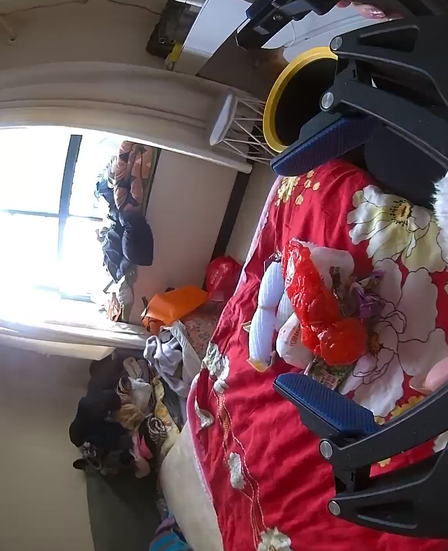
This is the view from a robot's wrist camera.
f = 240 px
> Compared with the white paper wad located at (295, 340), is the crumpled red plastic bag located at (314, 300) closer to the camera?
yes
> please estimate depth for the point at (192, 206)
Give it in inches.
63.1
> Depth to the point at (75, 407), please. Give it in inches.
76.0
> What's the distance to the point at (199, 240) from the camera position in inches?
69.0
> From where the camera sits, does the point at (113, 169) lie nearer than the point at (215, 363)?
no
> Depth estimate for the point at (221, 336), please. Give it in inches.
22.8
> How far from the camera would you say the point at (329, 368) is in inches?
10.1
